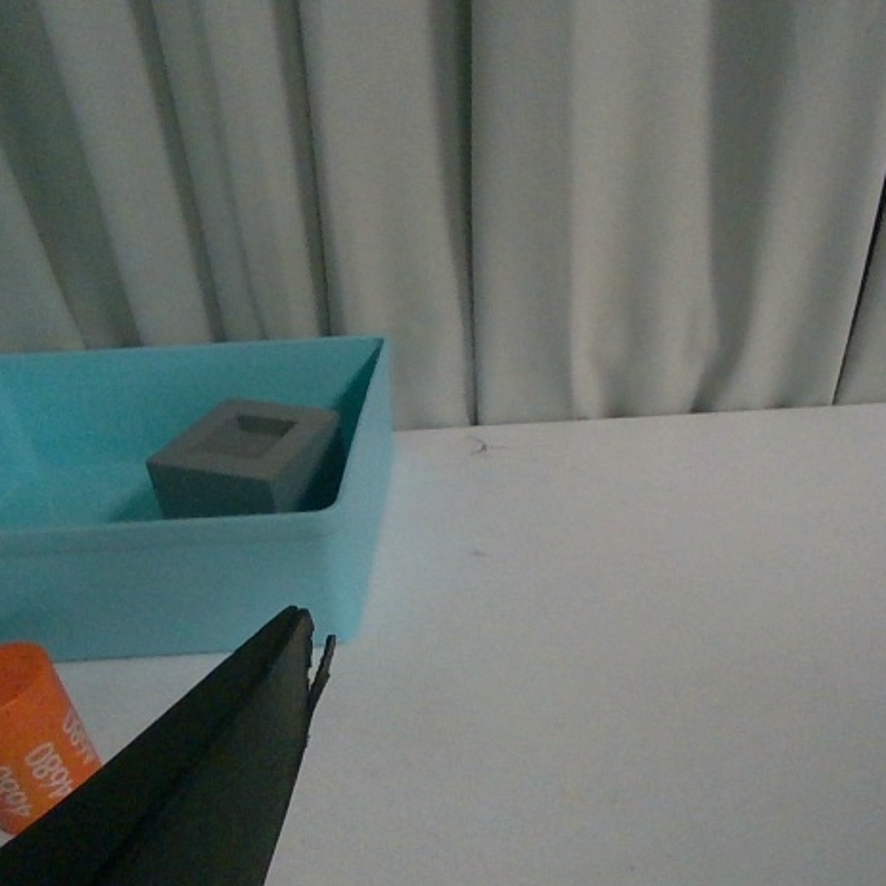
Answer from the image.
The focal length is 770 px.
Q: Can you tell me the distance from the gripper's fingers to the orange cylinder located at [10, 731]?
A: 34.6 cm from the fingertips.
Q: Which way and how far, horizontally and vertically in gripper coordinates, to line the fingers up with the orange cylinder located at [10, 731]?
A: Move 23.6 cm to the left and 20.7 cm down.
